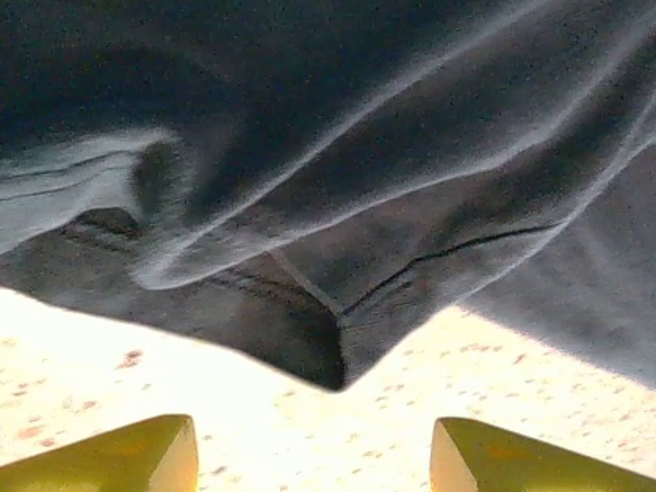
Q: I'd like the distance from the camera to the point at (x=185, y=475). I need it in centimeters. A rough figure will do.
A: 9 cm
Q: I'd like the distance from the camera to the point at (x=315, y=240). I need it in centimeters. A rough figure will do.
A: 14 cm
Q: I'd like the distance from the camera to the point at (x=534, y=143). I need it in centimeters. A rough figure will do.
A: 14 cm
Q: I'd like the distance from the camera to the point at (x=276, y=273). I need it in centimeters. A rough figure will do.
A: 15 cm
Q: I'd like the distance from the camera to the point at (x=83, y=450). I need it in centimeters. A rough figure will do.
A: 8 cm
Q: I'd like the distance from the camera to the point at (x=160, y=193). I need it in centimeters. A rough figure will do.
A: 11 cm
